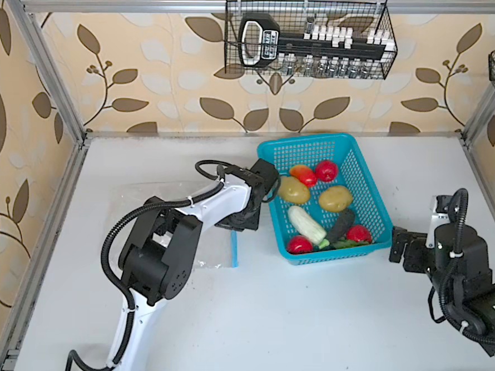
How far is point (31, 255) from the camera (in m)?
1.027
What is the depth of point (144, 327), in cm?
60.4
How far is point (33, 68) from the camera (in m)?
1.047
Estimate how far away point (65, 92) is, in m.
1.143
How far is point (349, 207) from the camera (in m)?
1.036
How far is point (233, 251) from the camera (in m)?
0.971
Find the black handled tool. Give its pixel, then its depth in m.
(261, 40), 0.847 m
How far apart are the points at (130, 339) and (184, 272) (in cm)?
13.2
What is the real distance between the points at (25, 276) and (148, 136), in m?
0.489
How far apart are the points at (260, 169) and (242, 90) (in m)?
0.368
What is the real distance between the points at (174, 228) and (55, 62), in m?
0.721
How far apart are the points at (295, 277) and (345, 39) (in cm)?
52.6
